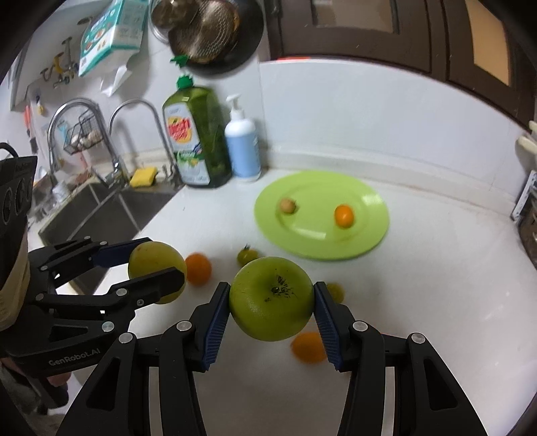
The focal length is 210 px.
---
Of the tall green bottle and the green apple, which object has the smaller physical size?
the green apple
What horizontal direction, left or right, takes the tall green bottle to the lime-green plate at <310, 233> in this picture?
right
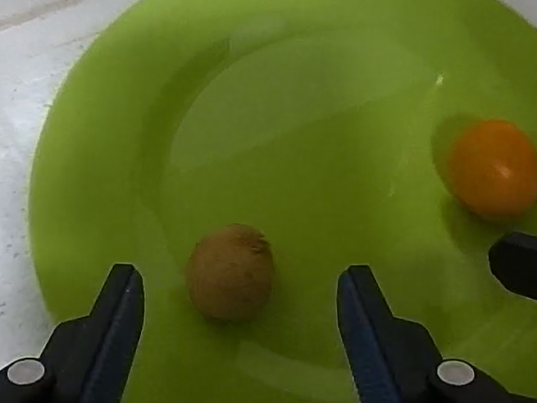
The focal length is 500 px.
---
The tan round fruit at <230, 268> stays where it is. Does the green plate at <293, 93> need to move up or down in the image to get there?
down
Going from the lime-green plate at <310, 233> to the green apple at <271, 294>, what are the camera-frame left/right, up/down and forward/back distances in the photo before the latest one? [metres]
left by 0.058 meters, then down by 0.026 meters, then back by 0.206 meters
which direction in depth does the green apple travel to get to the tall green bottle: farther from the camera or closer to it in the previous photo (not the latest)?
farther
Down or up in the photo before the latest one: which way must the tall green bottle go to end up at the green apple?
down
